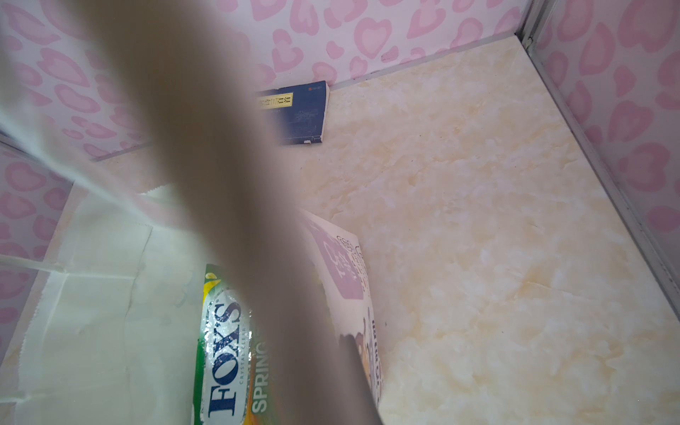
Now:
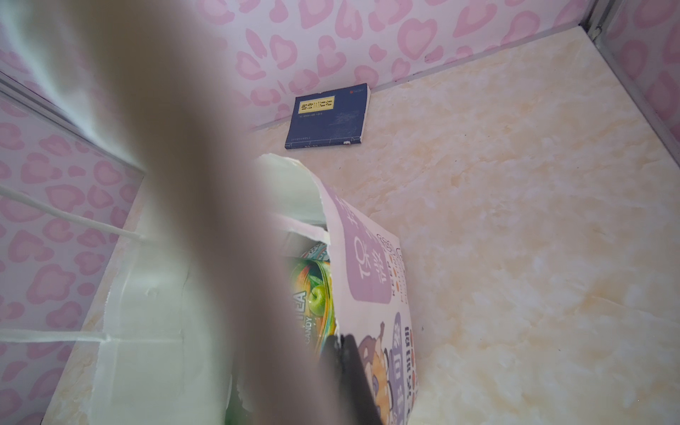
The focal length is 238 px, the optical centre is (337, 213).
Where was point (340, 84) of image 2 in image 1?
[298, 80]
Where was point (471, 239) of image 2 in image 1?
[427, 236]
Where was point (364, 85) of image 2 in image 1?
[323, 83]
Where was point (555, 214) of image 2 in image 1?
[497, 209]
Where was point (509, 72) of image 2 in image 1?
[458, 75]
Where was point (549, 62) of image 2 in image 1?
[491, 68]
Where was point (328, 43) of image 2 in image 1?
[283, 37]
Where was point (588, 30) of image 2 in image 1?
[522, 39]
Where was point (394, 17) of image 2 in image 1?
[349, 15]
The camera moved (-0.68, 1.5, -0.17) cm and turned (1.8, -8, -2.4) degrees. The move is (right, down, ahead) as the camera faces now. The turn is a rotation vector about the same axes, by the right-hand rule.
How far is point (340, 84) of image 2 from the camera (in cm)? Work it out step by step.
In image 1: (298, 80)
Lens distortion: small, but non-square pixels can throw off triangulation
Estimated depth ≈ 55.1 cm
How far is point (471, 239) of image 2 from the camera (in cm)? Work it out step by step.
In image 1: (427, 236)
Lens distortion: small
Without the rotation = (427, 236) rotated by (-1.8, 8, 2.4) degrees = (467, 250)
Parallax in y = 250 − 239 = 11 px
Pixels from centre = 250 − 213 = 37 px
Depth = (focal length × move down − pixels from centre × move ahead) ÷ parallax = (238 × 1.5 − 37 × (-0.17)) ÷ 11 = (357 − (-6.29)) ÷ 11 = 363.29 ÷ 11 = 33.0 cm
